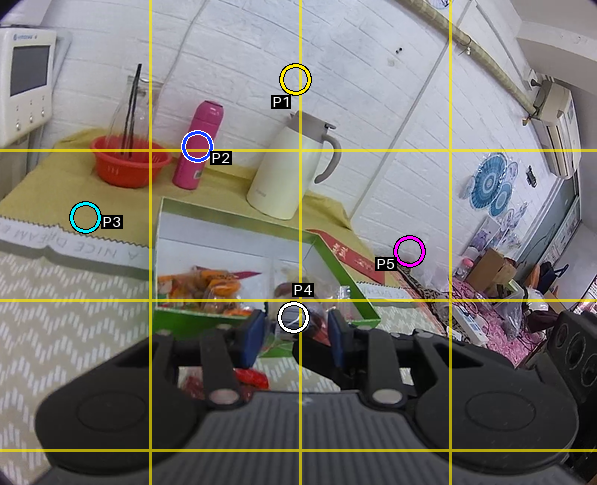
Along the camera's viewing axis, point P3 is 0.32 metres out.
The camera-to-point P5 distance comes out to 1.15 metres.
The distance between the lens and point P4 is 0.14 metres.
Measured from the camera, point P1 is 0.60 metres away.
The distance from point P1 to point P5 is 0.85 metres.
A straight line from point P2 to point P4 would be 0.52 metres long.
